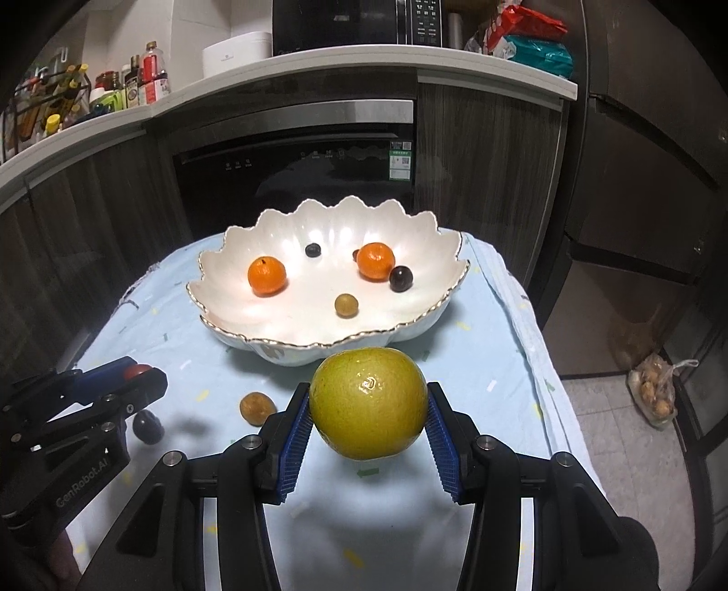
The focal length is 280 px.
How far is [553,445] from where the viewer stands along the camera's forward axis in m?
0.163

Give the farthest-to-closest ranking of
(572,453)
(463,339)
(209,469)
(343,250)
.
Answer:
1. (343,250)
2. (463,339)
3. (572,453)
4. (209,469)

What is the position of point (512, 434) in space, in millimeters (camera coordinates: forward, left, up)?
(178, -108, -92)

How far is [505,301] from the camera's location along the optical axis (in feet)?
0.959

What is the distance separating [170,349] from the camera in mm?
252

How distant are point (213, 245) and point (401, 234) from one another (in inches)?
12.88

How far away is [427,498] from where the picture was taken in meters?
0.151

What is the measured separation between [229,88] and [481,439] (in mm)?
684

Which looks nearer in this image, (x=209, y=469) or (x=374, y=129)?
(x=209, y=469)

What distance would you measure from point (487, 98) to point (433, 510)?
621mm

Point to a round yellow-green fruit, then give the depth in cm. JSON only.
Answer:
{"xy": [369, 402], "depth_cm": 8.8}

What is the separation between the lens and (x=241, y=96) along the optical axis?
16.29 inches

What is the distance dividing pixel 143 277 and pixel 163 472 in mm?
462

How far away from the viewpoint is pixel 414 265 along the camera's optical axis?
32.8 centimetres

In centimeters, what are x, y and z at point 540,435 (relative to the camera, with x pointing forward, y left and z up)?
(17.2, -13.2, -9.5)

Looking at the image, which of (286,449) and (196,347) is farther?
(196,347)

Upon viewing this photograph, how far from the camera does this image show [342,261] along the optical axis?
36.1cm

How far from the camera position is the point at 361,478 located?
165mm
